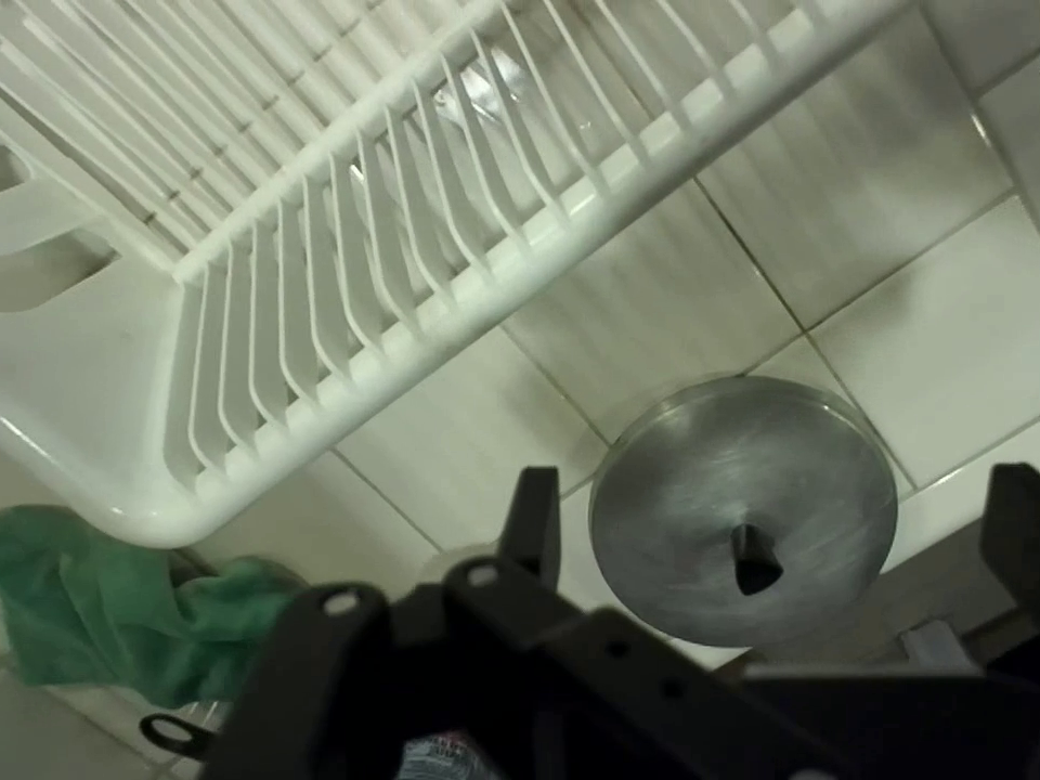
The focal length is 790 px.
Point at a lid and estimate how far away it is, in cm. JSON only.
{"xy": [726, 478], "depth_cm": 37.8}
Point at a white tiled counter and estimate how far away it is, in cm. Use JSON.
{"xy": [959, 336], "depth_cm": 37.5}
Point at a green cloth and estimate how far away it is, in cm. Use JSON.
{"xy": [126, 607], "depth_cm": 40.4}
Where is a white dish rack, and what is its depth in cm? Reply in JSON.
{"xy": [520, 272], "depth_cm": 24.8}
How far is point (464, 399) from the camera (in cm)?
39.0
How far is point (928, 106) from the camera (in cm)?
33.1
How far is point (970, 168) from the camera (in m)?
0.342
